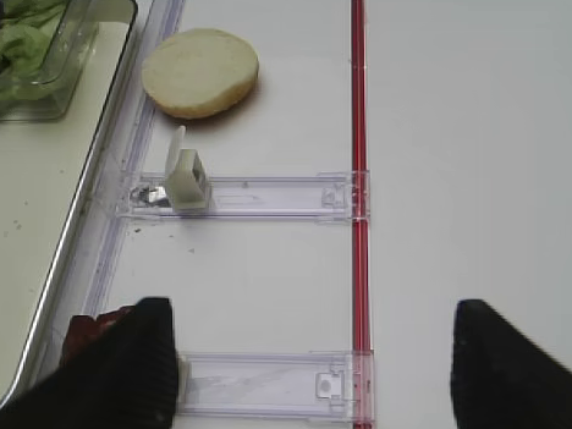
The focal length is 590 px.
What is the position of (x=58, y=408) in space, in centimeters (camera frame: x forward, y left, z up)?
(8.2, 3.0, -2.5)

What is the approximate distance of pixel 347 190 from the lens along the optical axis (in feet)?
1.34

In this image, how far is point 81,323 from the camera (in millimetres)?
323

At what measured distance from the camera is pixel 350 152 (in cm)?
42.8

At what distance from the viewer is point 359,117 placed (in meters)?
0.45

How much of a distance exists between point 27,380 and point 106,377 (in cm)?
29.3

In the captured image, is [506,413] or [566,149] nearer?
[506,413]

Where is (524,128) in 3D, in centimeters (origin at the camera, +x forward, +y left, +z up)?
(42.7, -17.4, 6.2)

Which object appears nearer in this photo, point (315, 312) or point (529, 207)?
point (315, 312)

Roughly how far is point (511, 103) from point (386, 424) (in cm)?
25.5

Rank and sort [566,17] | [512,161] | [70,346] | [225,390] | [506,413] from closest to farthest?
[506,413] → [70,346] → [225,390] → [512,161] → [566,17]

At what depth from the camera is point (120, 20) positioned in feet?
1.70

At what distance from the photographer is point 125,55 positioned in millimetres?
471

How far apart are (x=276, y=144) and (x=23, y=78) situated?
0.607 ft

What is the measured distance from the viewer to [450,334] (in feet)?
1.14

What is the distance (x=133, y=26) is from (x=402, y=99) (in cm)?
22.6

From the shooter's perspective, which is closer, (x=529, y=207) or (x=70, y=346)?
(x=70, y=346)

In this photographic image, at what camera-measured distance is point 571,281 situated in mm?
359

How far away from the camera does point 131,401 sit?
9.8cm

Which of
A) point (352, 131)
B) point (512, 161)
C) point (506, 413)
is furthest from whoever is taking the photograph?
point (352, 131)

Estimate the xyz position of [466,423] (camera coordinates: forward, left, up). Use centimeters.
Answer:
(11.1, -3.3, -3.8)

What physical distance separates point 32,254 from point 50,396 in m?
0.34

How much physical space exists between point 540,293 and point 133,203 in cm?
27.0
